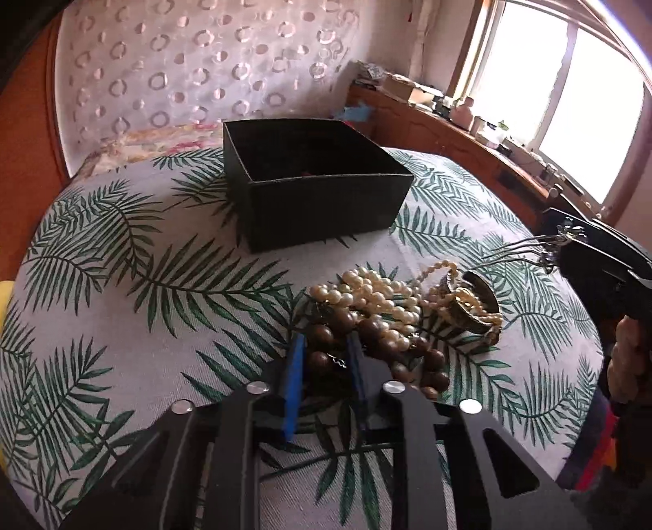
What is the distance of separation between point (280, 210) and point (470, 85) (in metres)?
2.19

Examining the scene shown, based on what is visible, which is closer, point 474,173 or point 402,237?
point 402,237

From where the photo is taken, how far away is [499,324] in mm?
150

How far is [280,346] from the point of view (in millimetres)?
132

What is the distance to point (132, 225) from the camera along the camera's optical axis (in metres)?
0.16

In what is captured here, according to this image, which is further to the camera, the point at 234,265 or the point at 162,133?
the point at 162,133

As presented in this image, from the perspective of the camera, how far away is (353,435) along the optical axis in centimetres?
10.7

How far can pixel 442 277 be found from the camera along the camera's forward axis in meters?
0.18

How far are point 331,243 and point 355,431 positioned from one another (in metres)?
0.13

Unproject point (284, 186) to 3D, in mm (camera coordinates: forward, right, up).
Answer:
(136, -24, 52)

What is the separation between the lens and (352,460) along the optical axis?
9.9 centimetres

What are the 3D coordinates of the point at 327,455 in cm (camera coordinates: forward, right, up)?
(9.9, 0.1, -8.5)

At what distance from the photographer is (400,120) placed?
145.9 cm

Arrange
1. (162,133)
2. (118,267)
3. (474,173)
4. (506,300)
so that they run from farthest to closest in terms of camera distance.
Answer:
(474,173) > (162,133) > (506,300) > (118,267)

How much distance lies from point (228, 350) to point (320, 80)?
7.354 ft

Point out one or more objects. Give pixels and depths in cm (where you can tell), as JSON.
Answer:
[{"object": "open black box", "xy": [322, 204], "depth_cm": 16.0}, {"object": "pearl necklace", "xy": [375, 292]}, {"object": "palm-print bed cover", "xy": [163, 261], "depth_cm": 14.9}]

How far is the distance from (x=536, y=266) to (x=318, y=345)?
12.92 inches

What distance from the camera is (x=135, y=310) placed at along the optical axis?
12.2cm
